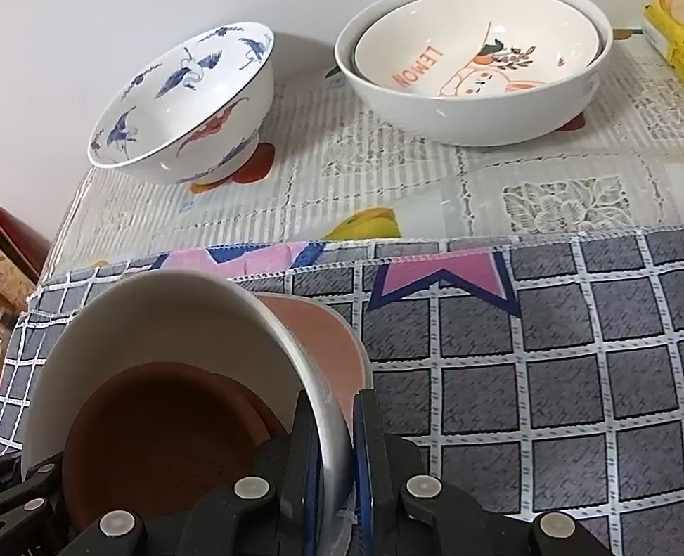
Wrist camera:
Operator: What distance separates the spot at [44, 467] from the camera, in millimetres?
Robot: 109mm
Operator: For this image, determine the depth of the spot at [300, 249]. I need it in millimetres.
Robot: 262mm
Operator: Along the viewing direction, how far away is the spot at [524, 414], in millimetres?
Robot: 182mm
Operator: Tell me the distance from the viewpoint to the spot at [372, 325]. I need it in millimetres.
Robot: 228mm
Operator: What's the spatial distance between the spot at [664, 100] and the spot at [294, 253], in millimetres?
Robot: 305mm
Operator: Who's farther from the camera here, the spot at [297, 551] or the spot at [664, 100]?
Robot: the spot at [664, 100]
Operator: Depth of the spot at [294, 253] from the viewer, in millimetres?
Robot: 262mm
